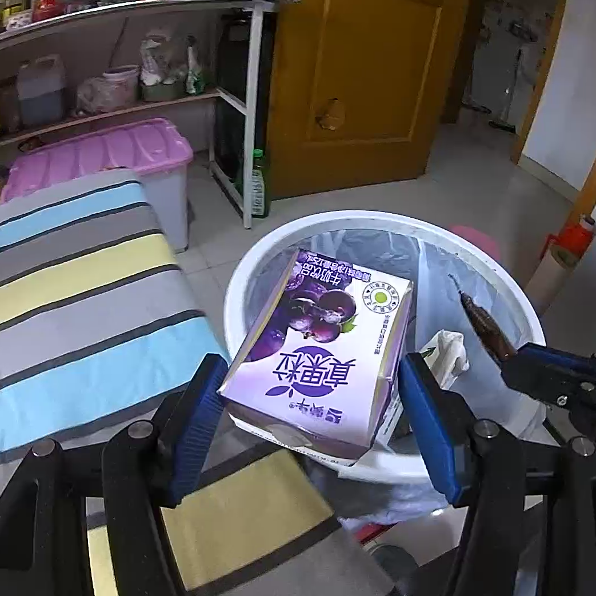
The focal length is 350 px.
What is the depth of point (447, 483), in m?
0.07
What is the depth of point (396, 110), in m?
1.30
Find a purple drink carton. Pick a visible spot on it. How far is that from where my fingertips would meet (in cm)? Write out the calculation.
Where the fingertips would meet: pixel (314, 358), depth ≈ 13.1 cm
Purple drink carton: pixel (311, 377), depth ≈ 10.9 cm
Forward = object depth − fingertip depth = 10.9 − 13.1 = -2.2 cm
Right of the fingertips ≈ -0.1 cm
Down from the fingertips ≈ 0.1 cm
Distance = √(forward² + right² + down²) = √((-2.2)² + (-0.1)² + 0.1²) = 2.2 cm
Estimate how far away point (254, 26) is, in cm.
73.0
